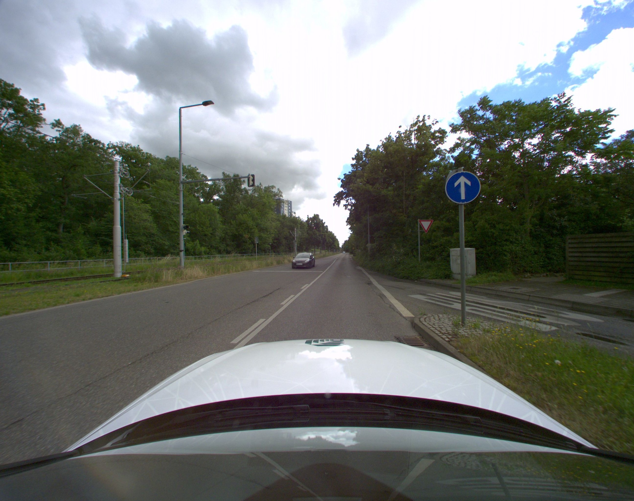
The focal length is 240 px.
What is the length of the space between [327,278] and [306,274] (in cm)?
269

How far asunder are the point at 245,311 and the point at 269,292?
9.53ft

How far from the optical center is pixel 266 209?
60.6 m

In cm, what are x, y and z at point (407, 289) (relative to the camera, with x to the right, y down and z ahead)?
(348, 160, 962)

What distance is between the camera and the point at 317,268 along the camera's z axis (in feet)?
73.1

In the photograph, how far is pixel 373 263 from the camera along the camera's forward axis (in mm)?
19737

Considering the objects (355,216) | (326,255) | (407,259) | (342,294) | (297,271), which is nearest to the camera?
(342,294)

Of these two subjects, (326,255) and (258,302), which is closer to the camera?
(258,302)

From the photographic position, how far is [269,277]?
14.8m

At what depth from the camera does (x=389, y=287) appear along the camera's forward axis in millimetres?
10033

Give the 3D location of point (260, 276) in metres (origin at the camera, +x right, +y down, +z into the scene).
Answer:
(-4.02, 1.78, 15.68)

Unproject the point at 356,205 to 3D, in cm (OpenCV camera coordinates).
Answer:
(378, -463, 2554)

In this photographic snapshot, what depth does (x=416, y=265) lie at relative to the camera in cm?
1269

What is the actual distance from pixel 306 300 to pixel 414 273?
7.41 m

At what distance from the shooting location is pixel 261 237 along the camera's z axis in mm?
58614

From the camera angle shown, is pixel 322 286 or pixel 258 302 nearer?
pixel 258 302

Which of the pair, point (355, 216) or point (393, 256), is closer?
point (393, 256)

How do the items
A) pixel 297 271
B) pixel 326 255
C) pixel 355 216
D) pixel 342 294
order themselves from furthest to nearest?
pixel 326 255 → pixel 355 216 → pixel 297 271 → pixel 342 294

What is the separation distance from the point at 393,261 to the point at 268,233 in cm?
5103

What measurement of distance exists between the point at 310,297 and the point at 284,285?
3111mm

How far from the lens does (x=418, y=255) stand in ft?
50.9

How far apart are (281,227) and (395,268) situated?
61.5m

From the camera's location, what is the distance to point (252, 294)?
865cm
